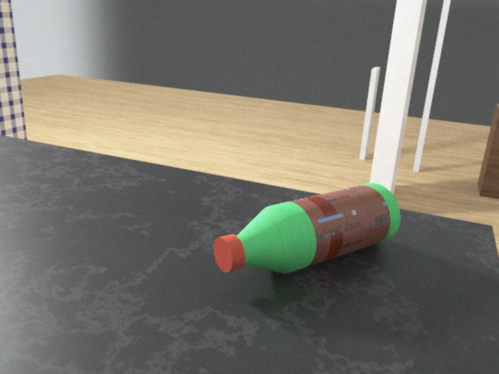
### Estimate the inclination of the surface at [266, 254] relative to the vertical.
about 2 degrees

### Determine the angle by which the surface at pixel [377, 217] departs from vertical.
about 22 degrees

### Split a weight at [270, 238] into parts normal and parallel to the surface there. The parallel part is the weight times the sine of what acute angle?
about 55 degrees

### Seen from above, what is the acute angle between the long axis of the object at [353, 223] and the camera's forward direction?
about 54 degrees

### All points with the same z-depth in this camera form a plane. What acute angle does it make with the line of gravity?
about 21 degrees

